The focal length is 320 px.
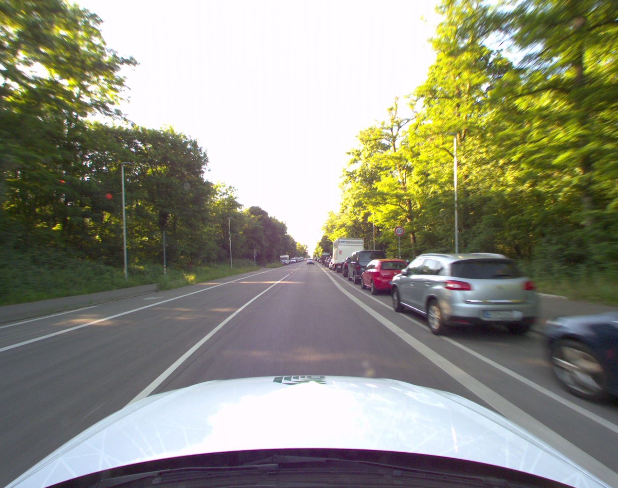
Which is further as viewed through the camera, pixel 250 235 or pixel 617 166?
pixel 250 235

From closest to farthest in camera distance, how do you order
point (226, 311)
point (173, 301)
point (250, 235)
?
point (226, 311) < point (173, 301) < point (250, 235)

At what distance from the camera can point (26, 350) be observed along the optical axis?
18.3 feet

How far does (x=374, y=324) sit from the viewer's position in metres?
7.30

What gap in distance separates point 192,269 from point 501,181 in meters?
30.4

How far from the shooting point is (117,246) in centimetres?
2339

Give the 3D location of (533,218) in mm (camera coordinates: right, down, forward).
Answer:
(11087, -1193, 16332)

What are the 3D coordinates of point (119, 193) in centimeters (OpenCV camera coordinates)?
(-1560, -406, 2548)

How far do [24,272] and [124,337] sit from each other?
1337cm

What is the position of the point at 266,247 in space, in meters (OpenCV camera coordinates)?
(-10.63, 0.88, 76.78)

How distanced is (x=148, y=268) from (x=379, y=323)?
78.1ft

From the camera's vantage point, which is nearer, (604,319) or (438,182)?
(604,319)

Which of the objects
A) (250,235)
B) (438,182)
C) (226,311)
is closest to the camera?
(226,311)

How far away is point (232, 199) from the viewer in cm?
5837

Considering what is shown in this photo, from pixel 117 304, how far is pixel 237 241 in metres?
44.1

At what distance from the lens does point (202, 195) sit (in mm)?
31592

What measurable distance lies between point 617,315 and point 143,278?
84.2 ft

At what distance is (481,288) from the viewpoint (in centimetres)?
581

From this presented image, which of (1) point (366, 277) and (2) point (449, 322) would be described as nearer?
(2) point (449, 322)

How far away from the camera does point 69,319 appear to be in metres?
9.26

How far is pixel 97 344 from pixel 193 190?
2831 cm

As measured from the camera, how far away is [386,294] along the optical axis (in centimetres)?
1352

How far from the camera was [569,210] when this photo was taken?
573 inches
